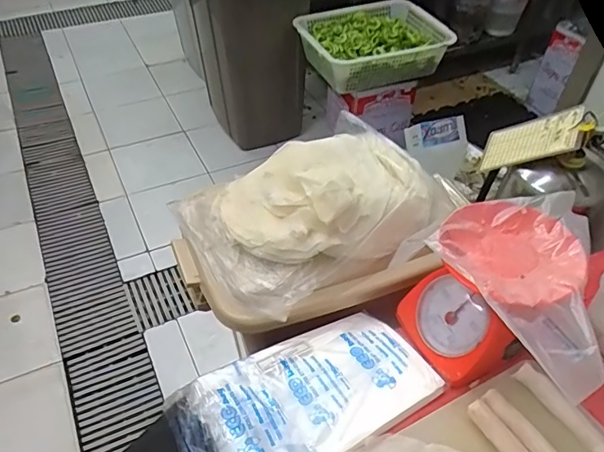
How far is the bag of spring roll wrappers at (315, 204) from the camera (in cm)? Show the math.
Edges: (205, 277), (417, 161)
True span ~ 37.4 cm
Apparent span = sqrt((417 - 205)**2 + (277 - 161)**2) = 242 px
Focal length ~ 470 px
Distance from the camera = focal length * true span / apparent span = 470 * 37.4 / 242 = 72.6 cm
